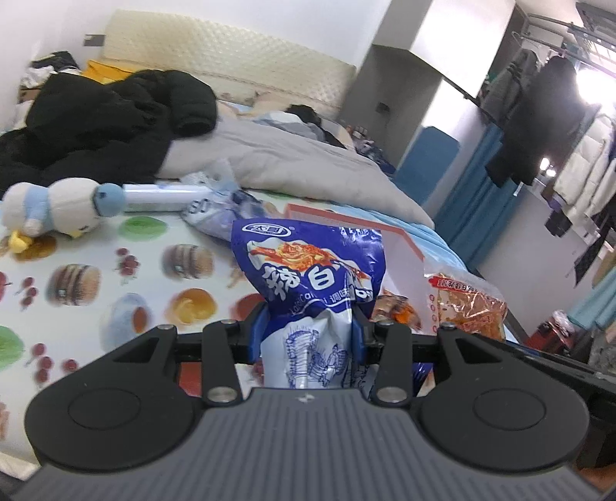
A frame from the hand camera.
Q1. I want to know how far the point at (178, 49) is from the camera.
1. 2.2 feet 2. 4.6 feet
A1. 2.

Q2. Between the point at (497, 280) and the point at (189, 98), which is nearer the lens?
1. the point at (189, 98) 2. the point at (497, 280)
A2. 1.

Q3. Estimate how far from the lens the point at (304, 125) is.
1. 4.4 feet 2. 2.6 feet
A3. 1.

Q4. Is the camera closer to the point at (166, 304) than to the point at (544, 232)?
1. Yes 2. No
A4. 1.

Q5. The point at (443, 79) — depth?
1. 3.2 feet 2. 5.3 feet 3. 8.8 feet
A5. 2.

